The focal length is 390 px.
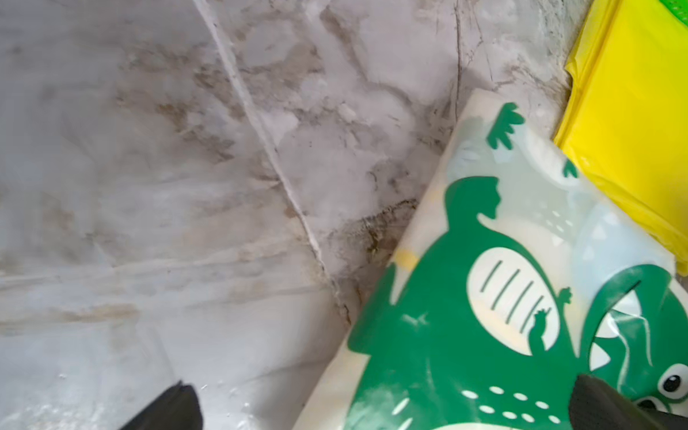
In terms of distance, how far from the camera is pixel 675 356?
0.727 ft

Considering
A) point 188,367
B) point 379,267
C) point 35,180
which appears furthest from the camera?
point 379,267

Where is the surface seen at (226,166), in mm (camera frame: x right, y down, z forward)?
(-56, -23, 195)

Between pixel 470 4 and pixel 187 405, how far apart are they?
24.9 centimetres

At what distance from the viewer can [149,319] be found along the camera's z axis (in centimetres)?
18.8

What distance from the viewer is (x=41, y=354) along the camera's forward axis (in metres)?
0.178

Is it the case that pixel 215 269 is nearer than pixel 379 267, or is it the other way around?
pixel 215 269

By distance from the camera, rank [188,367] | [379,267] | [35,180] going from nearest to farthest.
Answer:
[35,180]
[188,367]
[379,267]

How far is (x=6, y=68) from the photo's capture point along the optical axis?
169 millimetres

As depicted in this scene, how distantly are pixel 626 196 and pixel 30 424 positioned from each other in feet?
1.175

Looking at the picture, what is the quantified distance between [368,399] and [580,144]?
0.699 ft

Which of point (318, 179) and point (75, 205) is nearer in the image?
point (75, 205)

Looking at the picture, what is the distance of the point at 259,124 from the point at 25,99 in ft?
0.300

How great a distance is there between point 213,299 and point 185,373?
0.033 metres

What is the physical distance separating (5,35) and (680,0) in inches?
16.54

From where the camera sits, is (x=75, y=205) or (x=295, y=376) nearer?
(x=75, y=205)

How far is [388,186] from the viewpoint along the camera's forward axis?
0.222m

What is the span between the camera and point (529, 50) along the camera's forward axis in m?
0.253

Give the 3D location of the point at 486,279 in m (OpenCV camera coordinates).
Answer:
(0.071, 0.030, 0.189)

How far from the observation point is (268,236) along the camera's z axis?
203 mm

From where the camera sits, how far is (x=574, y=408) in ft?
0.304

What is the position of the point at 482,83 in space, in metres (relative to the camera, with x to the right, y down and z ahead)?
(0.092, -0.081, 0.241)

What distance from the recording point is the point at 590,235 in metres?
0.209
